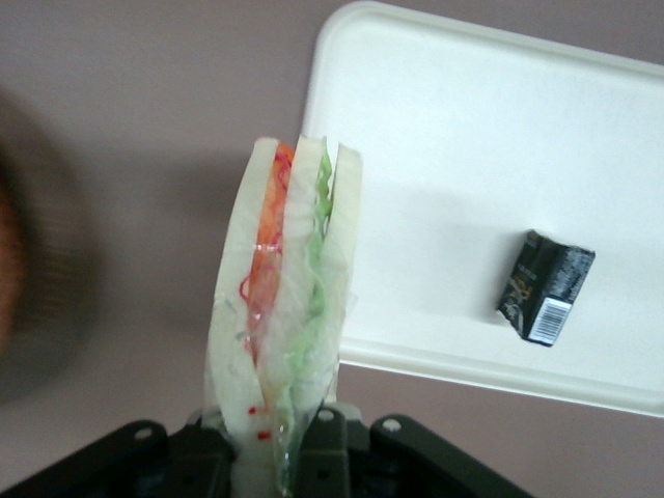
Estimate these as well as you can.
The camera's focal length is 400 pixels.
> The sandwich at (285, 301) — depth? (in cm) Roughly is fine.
12 cm
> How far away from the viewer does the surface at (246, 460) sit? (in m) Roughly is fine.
0.10 m
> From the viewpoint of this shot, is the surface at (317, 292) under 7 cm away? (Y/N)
N
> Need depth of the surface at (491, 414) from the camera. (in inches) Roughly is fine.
14 in
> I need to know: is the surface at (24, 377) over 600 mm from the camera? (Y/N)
N
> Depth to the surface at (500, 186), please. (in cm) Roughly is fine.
31 cm
